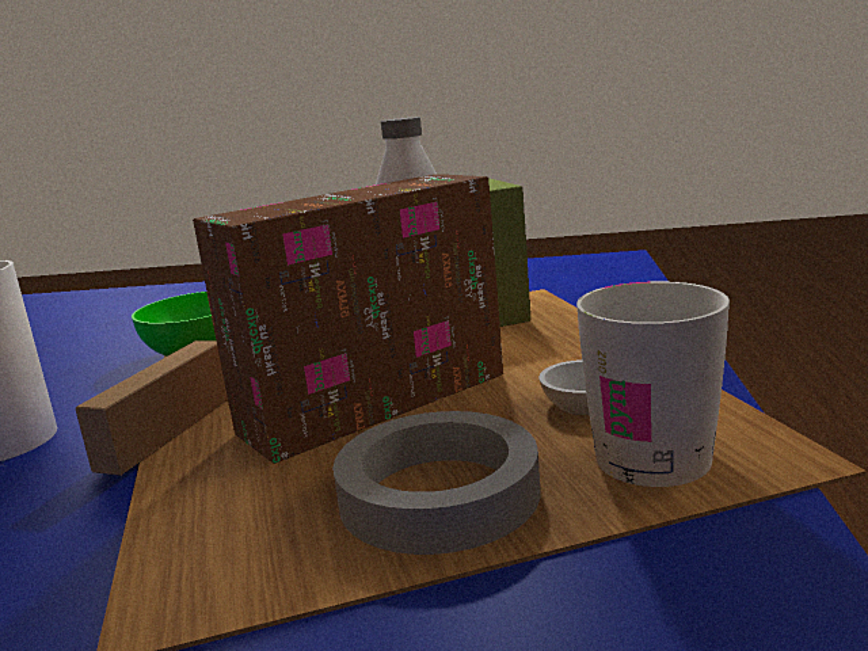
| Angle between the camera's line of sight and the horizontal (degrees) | 17° |
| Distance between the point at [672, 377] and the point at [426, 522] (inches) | 5 inches |
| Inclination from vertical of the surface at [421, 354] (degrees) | 0° |
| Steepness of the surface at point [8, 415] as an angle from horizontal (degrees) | 90° |
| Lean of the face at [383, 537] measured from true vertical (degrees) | 0° |
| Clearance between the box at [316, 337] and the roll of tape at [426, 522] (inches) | 2 inches |
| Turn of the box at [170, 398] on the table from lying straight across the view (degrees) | 71° |
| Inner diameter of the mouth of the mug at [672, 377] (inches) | 3 inches |
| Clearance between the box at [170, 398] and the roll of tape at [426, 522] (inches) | 6 inches |
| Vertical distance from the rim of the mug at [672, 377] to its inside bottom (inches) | 3 inches |
